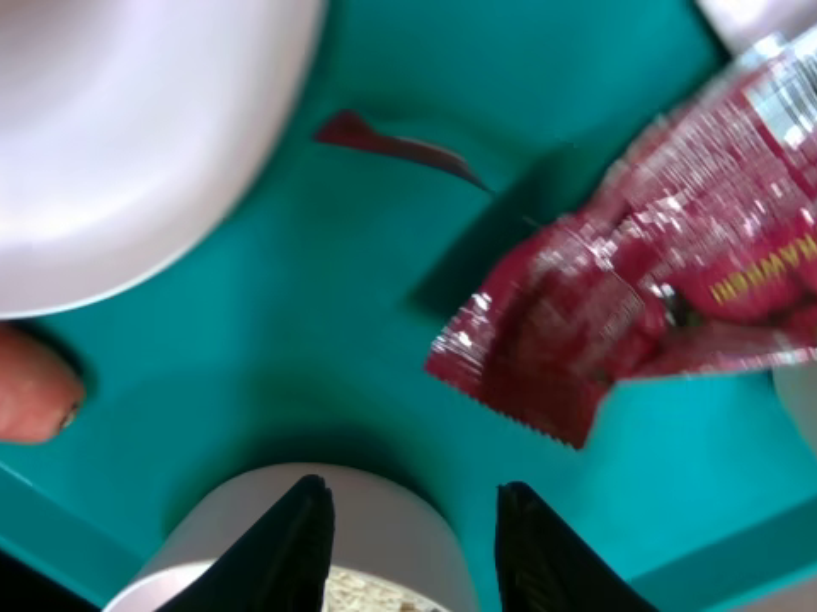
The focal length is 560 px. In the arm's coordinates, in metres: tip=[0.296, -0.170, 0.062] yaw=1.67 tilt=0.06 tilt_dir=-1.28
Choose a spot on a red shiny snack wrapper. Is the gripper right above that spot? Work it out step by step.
Red shiny snack wrapper: at (756, 249)
Where the gripper would land: (426, 324)
Offset right in the picture ≈ 0.075 m
Offset up in the picture ≈ 0.030 m
Picture right, in the arm's axes = (cos(yaw), sin(yaw)) = (cos(1.67), sin(1.67)) = (-0.099, 0.995)
Picture up, in the arm's axes = (-sin(yaw), cos(yaw)) = (-0.995, -0.099)
Move = offset right × picture right + offset up × picture up = 0.075 × (-0.099, 0.995) + 0.030 × (-0.995, -0.099) = (-0.037, 0.072) m
Target = tip + move = (0.296, -0.170) + (-0.037, 0.072) = (0.259, -0.098) m
Distance to move = √((-0.037)² + 0.072²) = 0.081 m
Lined up (within 0.02 m)? 0.081 ≥ 0.02, so no
